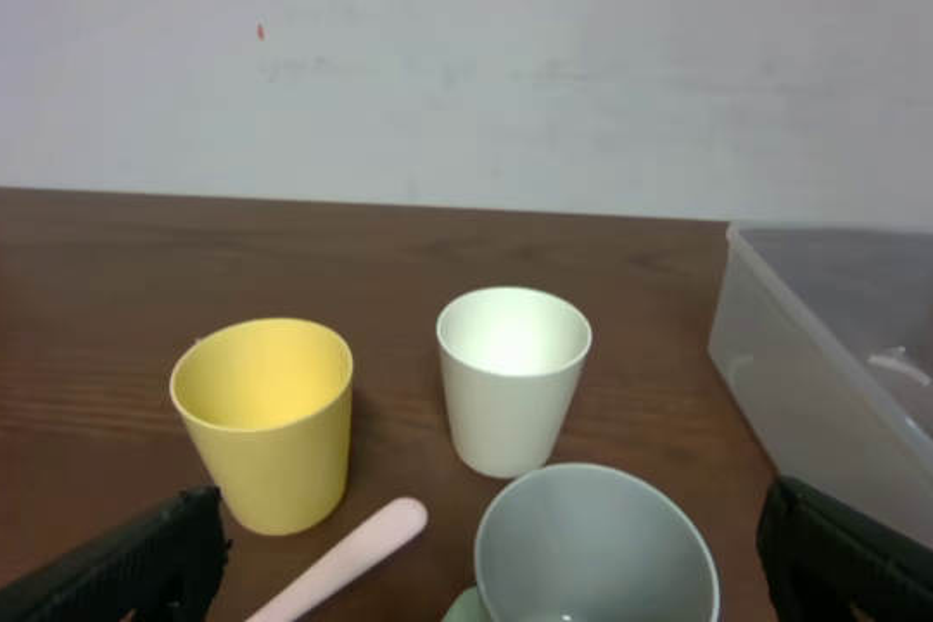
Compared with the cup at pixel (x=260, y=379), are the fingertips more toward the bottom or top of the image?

The fingertips are closer to the bottom edge than the cup at pixel (x=260, y=379).

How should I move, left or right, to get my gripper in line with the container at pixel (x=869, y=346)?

To reach the container at pixel (x=869, y=346), the hand has to go right.

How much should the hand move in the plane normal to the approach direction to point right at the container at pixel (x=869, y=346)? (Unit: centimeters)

In the end effector's frame, pointing the fingers straight at the container at pixel (x=869, y=346) calls for a shift of 29.1 cm to the right and 13.4 cm down.

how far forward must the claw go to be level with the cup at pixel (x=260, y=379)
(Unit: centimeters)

Depth-wise, along the approach, the cup at pixel (x=260, y=379) lies in front of the fingers by 16.8 cm.

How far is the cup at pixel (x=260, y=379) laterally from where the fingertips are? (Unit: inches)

Lining my fingers up with the cup at pixel (x=260, y=379) takes a sideways move of 4.4 in to the left.

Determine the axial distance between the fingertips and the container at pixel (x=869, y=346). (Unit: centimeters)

Along the gripper's pointing direction, the container at pixel (x=869, y=346) lies ahead of the fingertips by 29.2 cm.

